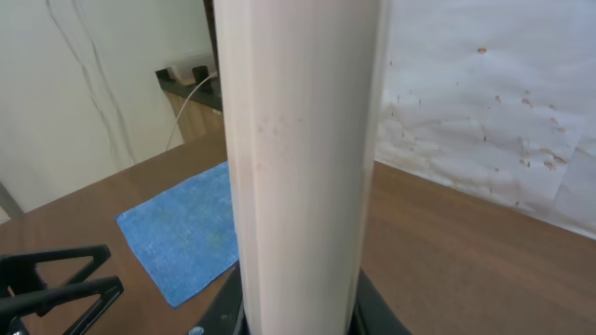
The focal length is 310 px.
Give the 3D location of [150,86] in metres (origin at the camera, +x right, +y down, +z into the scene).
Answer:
(-0.719, -0.415, 1.500)

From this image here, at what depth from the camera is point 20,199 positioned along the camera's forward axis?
1.339m

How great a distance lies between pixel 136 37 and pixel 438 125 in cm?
140.0

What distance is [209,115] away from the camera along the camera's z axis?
127.9 centimetres

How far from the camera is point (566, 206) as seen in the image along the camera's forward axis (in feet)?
1.499

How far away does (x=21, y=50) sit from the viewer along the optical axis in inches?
45.98

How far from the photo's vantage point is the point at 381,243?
490 millimetres

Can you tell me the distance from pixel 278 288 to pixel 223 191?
24.32 inches

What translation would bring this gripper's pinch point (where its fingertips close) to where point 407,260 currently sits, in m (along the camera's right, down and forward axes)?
(0.166, 0.105, 0.356)

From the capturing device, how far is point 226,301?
0.239 ft

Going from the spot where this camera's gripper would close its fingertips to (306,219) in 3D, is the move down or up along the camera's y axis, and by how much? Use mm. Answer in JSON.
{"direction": "up", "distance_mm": 21}

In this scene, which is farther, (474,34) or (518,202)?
(518,202)

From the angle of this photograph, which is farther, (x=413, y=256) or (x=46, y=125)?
(x=46, y=125)

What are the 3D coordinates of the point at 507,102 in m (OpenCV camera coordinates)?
(0.321, -0.102, 0.459)

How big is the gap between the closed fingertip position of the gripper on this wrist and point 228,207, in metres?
0.530

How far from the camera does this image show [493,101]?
47.4 centimetres

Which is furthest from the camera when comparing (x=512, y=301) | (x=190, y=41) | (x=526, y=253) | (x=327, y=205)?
(x=190, y=41)

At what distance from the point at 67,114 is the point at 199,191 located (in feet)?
3.496

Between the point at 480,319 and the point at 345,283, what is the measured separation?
1.320 ft

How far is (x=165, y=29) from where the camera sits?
1453 millimetres

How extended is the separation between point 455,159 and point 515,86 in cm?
15.6

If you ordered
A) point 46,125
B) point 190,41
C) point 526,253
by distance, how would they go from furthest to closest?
point 190,41 > point 46,125 > point 526,253

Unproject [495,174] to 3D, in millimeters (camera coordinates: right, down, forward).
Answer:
(339, 8, 514)

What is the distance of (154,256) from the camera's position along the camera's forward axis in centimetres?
52.5

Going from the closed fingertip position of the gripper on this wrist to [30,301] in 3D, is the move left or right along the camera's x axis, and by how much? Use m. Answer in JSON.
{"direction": "left", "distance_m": 0.189}

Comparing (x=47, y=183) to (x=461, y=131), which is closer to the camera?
(x=461, y=131)

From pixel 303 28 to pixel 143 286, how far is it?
0.533 meters
